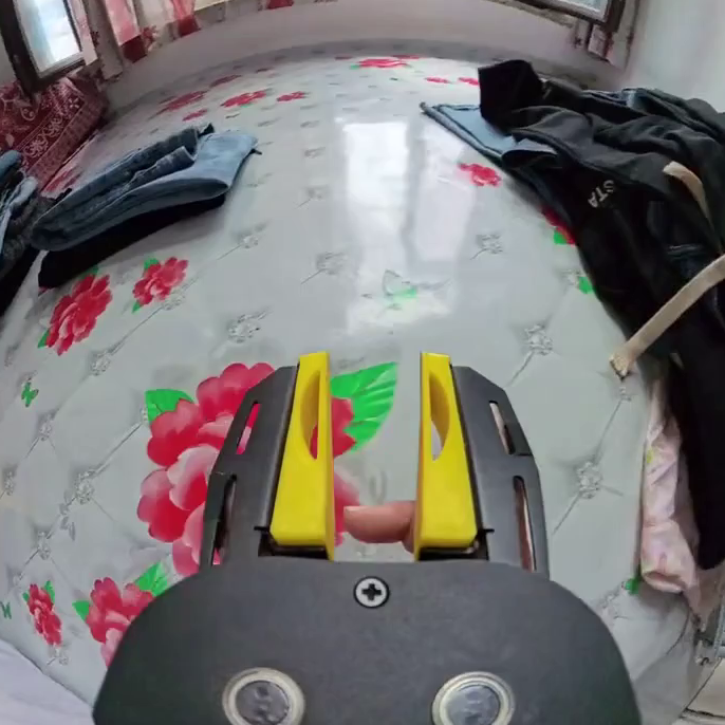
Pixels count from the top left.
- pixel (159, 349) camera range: 0.273 m
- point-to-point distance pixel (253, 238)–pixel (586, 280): 0.420 m
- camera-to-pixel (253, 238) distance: 0.336 m
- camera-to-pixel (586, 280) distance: 0.301 m
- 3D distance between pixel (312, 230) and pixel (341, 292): 0.106 m
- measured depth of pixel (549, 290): 0.293 m
